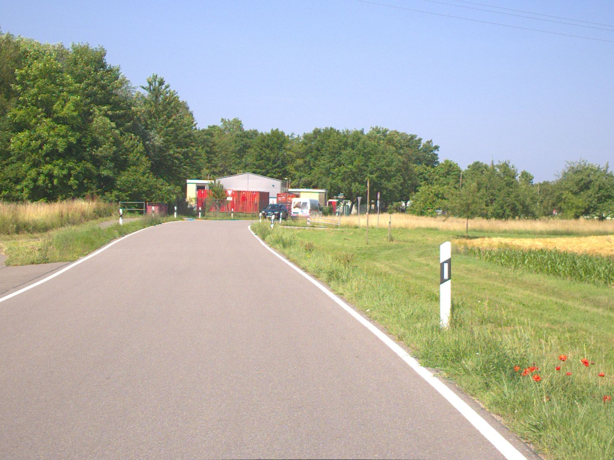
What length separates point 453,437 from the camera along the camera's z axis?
881 centimetres

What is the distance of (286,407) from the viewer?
396 inches

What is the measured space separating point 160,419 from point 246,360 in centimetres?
368

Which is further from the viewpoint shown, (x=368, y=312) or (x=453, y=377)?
(x=368, y=312)

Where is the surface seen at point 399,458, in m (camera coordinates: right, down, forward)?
(0.57, 1.39, 8.04)

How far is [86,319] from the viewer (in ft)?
57.3

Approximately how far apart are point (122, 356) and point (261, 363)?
152 centimetres

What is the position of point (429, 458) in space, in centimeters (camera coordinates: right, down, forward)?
(75, 138, 801)

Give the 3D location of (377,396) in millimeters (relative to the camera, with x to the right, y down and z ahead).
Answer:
(576, 1347, 10700)

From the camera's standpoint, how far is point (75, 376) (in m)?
11.8

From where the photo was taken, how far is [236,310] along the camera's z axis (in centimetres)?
1938

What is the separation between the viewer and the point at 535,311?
29.2 meters

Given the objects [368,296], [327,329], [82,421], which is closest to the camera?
[82,421]

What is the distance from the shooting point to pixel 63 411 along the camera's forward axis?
32.3 ft

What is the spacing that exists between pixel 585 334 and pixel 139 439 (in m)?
16.5

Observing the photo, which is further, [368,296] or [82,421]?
[368,296]

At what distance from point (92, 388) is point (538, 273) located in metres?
34.2

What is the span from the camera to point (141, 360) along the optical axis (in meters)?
13.1

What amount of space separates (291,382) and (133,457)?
362 centimetres

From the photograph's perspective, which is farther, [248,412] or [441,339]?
[441,339]

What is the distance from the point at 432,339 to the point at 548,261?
37.7 meters

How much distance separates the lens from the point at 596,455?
7526 millimetres

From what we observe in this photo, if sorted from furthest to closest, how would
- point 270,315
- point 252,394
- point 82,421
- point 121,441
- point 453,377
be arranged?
point 270,315 > point 453,377 > point 252,394 > point 82,421 > point 121,441
